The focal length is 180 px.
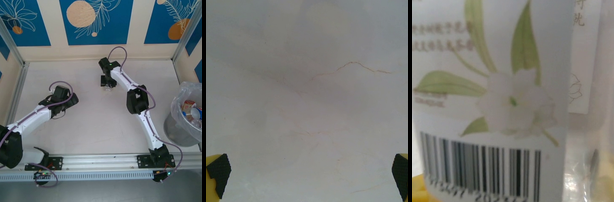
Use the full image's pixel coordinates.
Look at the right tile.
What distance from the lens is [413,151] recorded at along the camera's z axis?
0.111 metres

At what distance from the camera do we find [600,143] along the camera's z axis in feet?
0.303

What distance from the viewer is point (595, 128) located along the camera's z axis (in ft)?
0.298

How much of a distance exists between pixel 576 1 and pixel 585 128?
6.1 centimetres

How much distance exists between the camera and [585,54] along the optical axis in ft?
0.272

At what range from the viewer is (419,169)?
0.113 m

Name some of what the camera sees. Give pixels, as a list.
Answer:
- clear plastic bottle (494, 81)

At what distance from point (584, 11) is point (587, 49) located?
0.017 meters

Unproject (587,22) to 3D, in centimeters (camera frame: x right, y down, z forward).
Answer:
(3.4, -3.5, 7.9)

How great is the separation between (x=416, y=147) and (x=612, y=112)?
10.8cm

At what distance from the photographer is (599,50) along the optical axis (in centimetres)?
8.2

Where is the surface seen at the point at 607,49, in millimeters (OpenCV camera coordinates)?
(44, -24, 81)

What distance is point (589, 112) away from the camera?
0.293 feet

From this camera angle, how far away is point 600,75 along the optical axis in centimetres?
8.4
